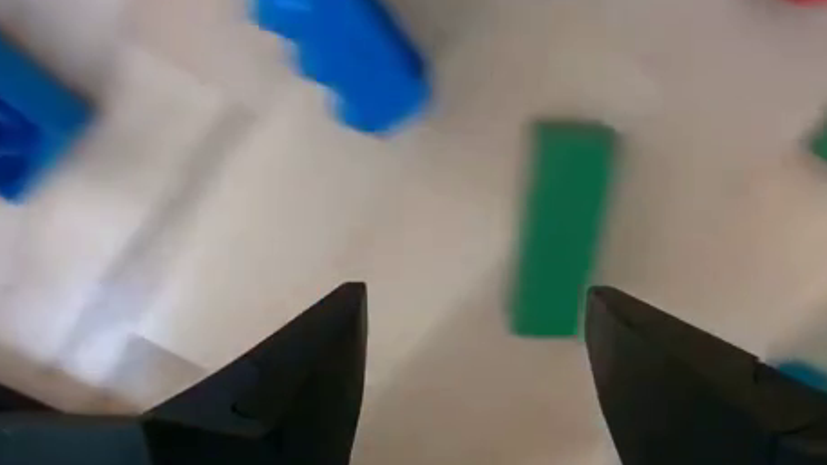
What's the distance to the green bar block at <561, 227> from the camera position? Answer in meters. Number only.
Answer: 0.185
Wider than 0.05 m? I mean the green bar block at <561, 227>.
Answer: No
